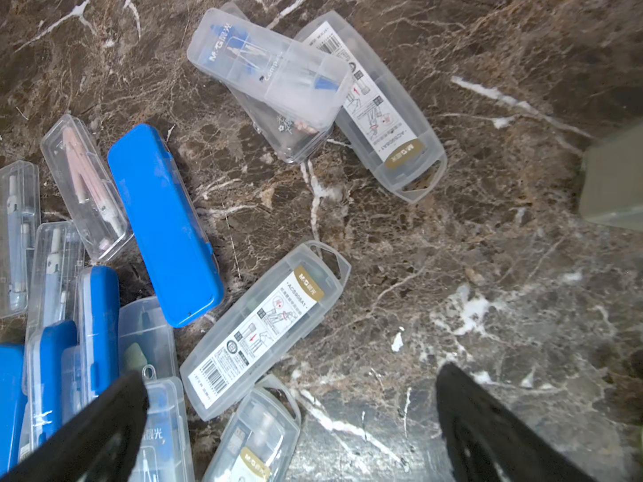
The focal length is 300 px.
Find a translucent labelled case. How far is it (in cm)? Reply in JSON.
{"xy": [17, 178], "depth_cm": 29.8}
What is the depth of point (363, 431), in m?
0.188
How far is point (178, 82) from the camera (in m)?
0.268
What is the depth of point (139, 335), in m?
0.226
